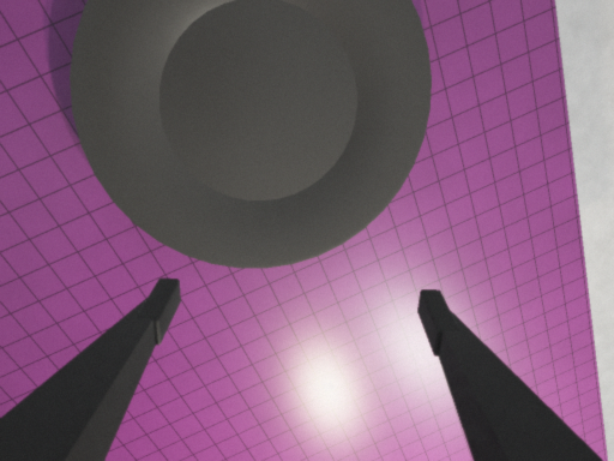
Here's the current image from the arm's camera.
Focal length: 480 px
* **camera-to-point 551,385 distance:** 19.0 inches.
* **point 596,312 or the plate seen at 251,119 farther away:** Point 596,312.
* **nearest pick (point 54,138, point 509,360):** Point 54,138.
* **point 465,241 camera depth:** 15.3 inches.
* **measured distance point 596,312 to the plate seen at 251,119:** 53.9 inches.
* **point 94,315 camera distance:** 13.7 inches.
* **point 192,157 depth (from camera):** 12.3 inches.
